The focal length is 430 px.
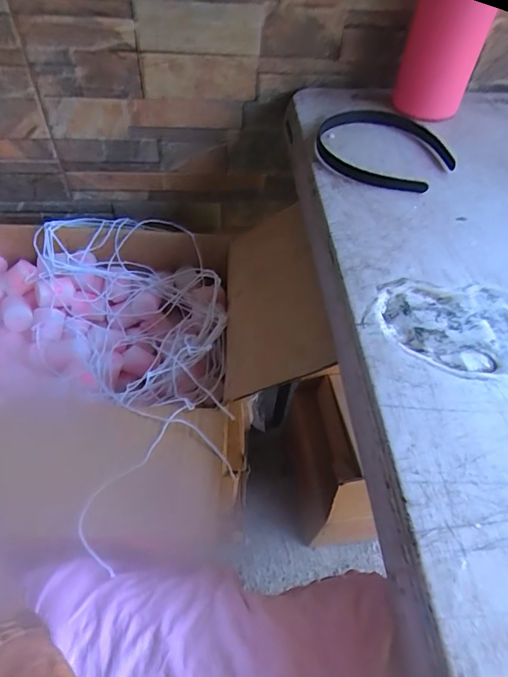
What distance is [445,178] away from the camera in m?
0.42

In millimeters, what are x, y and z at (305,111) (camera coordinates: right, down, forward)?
(59, -258, 494)

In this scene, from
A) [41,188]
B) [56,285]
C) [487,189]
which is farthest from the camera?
[41,188]

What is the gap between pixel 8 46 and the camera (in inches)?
20.64

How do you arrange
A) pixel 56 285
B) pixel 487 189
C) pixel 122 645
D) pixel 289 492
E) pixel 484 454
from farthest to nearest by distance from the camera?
pixel 289 492, pixel 56 285, pixel 487 189, pixel 122 645, pixel 484 454

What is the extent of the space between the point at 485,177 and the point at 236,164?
12.52 inches

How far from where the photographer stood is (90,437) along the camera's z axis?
414 millimetres

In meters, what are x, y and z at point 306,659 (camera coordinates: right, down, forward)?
(0.033, 0.202, 0.273)

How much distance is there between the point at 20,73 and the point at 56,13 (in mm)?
96

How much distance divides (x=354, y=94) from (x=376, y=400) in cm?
41.5

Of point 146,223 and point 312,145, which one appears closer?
point 312,145

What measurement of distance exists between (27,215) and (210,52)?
380mm

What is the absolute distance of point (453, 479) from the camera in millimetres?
246

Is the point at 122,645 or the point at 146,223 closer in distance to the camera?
the point at 122,645

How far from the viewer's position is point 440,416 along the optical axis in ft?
0.88

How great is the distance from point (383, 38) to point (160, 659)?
2.053 feet

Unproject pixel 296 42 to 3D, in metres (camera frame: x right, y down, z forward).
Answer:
(0.048, -0.332, 0.487)

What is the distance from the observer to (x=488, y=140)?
47.3cm

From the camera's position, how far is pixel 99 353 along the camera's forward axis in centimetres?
56.2

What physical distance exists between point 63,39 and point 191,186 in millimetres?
223

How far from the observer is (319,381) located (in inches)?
32.79

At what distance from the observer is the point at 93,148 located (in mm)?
605

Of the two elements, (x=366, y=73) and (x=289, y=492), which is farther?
(x=289, y=492)
